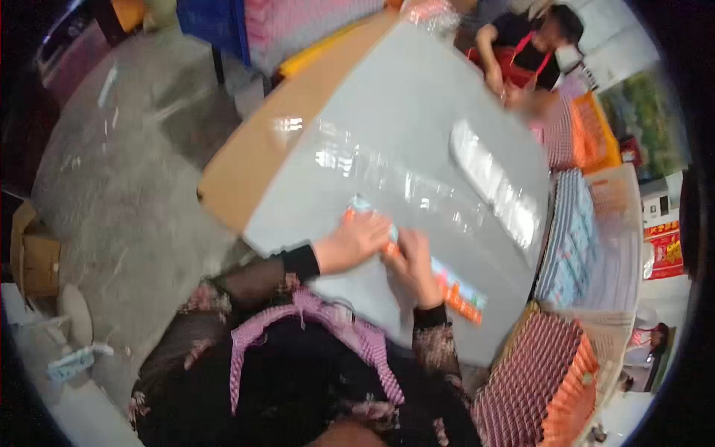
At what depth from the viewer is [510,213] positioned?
1.931 feet

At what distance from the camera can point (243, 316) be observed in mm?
324

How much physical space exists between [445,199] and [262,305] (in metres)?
0.468

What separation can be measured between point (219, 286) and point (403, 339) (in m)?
0.412

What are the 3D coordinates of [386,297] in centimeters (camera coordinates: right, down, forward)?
(8.6, 16.6, 48.2)

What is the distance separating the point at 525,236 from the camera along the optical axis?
0.571 metres

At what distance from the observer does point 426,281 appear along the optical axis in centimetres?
41.4

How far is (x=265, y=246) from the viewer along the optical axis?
398 millimetres

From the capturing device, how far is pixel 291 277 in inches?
14.67

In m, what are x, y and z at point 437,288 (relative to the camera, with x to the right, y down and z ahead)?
(0.176, 0.131, 0.413)

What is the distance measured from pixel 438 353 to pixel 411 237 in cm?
23.7

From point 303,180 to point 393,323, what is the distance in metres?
0.368

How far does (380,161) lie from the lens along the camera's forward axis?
0.500m

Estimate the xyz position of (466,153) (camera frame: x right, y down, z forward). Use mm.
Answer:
(336, -193, 570)

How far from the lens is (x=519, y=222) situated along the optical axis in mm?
583

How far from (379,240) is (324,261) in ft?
0.349

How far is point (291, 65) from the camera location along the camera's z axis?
19.48 inches
